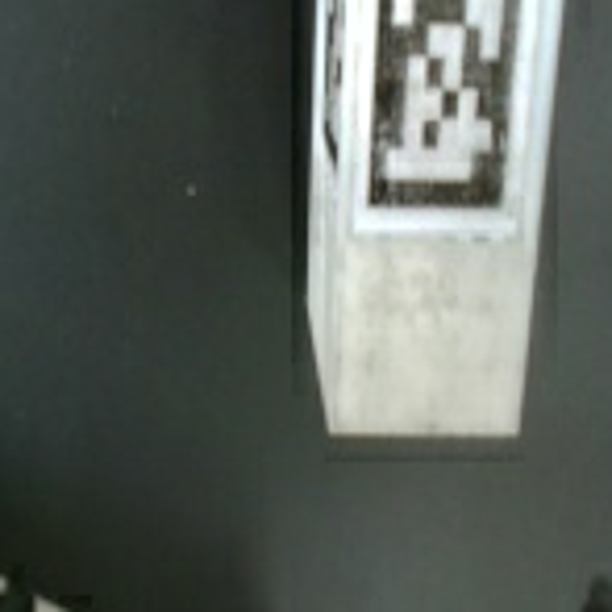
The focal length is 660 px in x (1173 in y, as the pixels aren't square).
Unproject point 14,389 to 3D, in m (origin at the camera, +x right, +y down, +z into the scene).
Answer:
(-0.058, 0.009, 0.129)

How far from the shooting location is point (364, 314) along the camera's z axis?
3.96 inches

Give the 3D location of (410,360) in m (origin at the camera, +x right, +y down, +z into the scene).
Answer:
(0.016, 0.005, 0.103)

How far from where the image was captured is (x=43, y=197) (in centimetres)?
12.1

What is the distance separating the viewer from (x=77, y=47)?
116mm

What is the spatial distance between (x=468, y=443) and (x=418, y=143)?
0.059m

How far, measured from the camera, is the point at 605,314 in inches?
5.52

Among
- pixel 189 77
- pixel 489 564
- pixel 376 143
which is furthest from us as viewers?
pixel 489 564

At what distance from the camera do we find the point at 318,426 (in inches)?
5.45

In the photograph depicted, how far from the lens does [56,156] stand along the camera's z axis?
12.0cm

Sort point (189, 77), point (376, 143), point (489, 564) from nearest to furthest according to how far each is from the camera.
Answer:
point (376, 143) → point (189, 77) → point (489, 564)

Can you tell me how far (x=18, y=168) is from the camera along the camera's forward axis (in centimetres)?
12.0

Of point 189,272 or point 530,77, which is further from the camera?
point 189,272

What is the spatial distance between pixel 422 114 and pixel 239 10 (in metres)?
0.040

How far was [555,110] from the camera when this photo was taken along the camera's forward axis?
129 mm

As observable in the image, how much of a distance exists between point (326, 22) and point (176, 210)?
0.036 meters

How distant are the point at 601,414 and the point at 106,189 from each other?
106 mm

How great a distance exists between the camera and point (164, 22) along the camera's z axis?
117 millimetres

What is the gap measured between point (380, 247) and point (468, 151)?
0.015 metres

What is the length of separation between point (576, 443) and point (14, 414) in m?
0.118

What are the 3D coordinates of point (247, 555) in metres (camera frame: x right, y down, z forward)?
(-0.013, 0.031, 0.143)

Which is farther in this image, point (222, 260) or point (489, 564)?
point (489, 564)

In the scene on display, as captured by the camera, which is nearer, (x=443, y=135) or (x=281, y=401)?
(x=443, y=135)
